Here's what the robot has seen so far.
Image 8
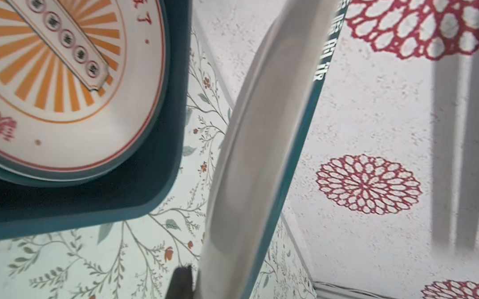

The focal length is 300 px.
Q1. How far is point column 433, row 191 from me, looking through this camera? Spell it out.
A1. five hundred sixty-eight millimetres

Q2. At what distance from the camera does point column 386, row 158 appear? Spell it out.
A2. five hundred forty-two millimetres

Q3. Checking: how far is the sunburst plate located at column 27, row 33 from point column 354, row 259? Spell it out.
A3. eight hundred forty-eight millimetres

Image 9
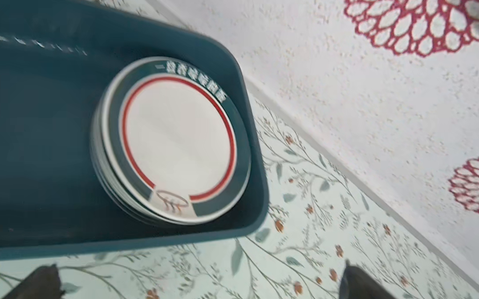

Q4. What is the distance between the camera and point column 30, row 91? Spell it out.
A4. two hundred ninety-six millimetres

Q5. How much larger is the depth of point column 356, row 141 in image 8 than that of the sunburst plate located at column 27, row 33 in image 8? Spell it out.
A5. three hundred eighty millimetres

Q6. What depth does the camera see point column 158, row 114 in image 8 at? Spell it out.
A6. two hundred thirty-nine millimetres

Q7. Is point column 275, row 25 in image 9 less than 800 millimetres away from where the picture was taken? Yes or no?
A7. yes

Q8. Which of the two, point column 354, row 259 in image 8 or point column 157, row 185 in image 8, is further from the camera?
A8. point column 354, row 259 in image 8

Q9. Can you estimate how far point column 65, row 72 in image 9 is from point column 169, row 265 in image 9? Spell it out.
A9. two hundred forty-two millimetres

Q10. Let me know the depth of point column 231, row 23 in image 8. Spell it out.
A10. four hundred nineteen millimetres

